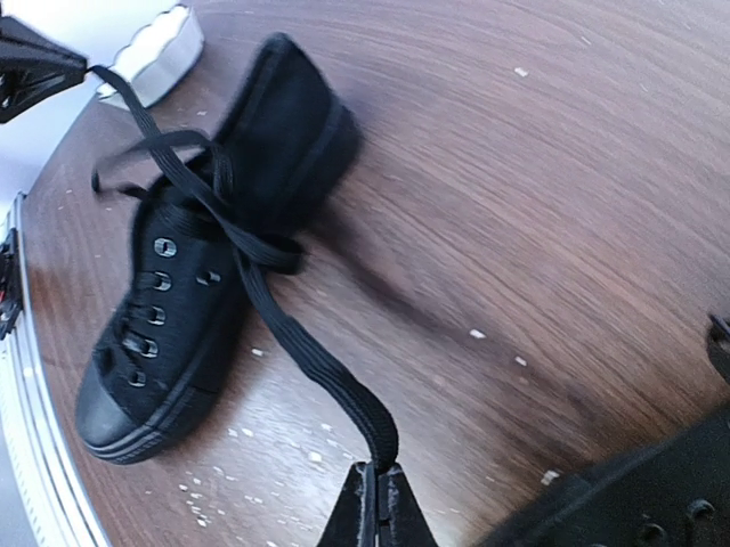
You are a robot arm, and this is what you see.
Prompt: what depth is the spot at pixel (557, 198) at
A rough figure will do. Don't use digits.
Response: sixteen centimetres

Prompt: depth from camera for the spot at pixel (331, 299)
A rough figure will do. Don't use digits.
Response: nineteen centimetres

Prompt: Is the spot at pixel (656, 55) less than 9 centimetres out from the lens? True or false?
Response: false

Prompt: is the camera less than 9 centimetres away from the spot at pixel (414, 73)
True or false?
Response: false

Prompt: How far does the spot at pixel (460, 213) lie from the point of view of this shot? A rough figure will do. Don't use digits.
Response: eighteen centimetres

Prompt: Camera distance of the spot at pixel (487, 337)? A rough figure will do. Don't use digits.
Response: fifteen centimetres

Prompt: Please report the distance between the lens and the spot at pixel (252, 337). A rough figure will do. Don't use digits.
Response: nineteen centimetres

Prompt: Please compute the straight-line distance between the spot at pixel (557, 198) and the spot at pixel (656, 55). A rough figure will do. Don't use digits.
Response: thirteen centimetres

